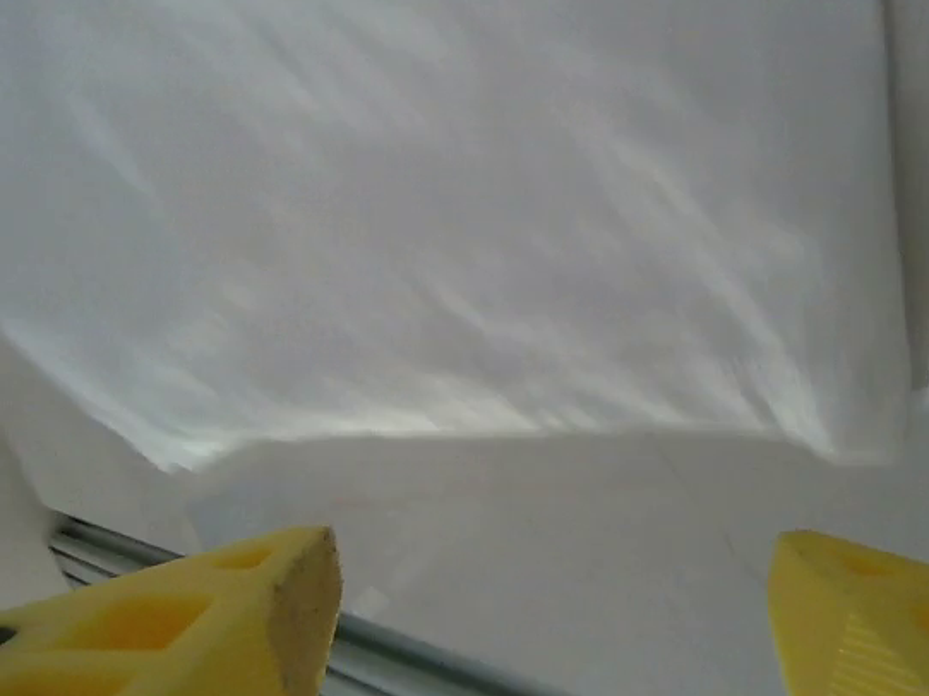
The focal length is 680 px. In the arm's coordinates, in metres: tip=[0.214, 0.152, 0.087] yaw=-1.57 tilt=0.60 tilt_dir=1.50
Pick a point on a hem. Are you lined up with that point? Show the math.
Hem: pixel (516, 424)
Where the gripper would land if lowered vertically: (740, 359)
Gap right in the picture ≈ -0.063 m
Gap up in the picture ≈ -0.042 m
Picture right, in the arm's axes = (cos(yaw), sin(yaw)) = (cos(-1.57), sin(-1.57)) = (0.001, -1.000)
Picture up, in the arm's axes = (-sin(yaw), cos(yaw)) = (1.000, 0.001)
Move = gap right × picture right + gap up × picture up = -0.063 × (0.001, -1.000) + (-0.042) × (1.000, 0.001) = (-0.042, 0.063) m
New position = tip + move = (0.214, 0.152) + (-0.042, 0.063) = (0.172, 0.215) m
Distance to move = √((-0.042)² + 0.063²) = 0.076 m
Lined up (within 0.02 m)? 0.076 ≥ 0.02, so no
